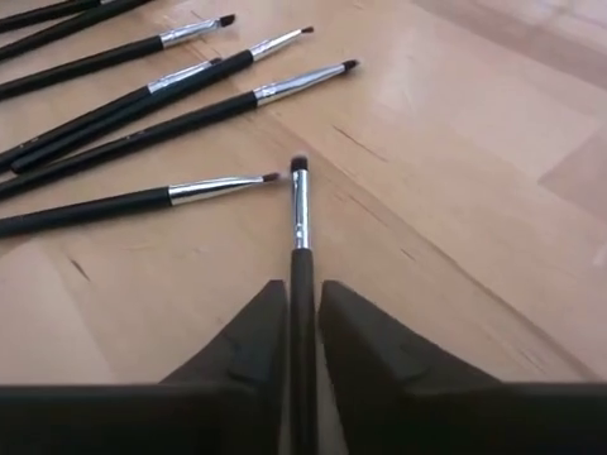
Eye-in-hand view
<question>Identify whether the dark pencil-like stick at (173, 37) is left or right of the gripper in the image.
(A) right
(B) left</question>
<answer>(B) left</answer>
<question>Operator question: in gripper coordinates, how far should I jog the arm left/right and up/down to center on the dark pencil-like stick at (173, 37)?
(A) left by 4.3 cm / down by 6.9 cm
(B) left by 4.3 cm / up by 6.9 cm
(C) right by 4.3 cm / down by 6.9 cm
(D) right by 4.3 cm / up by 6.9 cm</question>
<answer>(B) left by 4.3 cm / up by 6.9 cm</answer>
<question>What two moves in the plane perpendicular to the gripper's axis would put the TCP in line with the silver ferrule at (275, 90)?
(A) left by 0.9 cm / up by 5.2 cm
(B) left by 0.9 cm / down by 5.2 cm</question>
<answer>(A) left by 0.9 cm / up by 5.2 cm</answer>
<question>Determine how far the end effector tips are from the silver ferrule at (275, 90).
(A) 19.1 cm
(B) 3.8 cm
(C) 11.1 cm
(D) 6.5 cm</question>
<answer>(D) 6.5 cm</answer>
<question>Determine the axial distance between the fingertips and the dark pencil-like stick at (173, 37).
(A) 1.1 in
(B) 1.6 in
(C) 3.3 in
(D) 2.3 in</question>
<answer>(D) 2.3 in</answer>
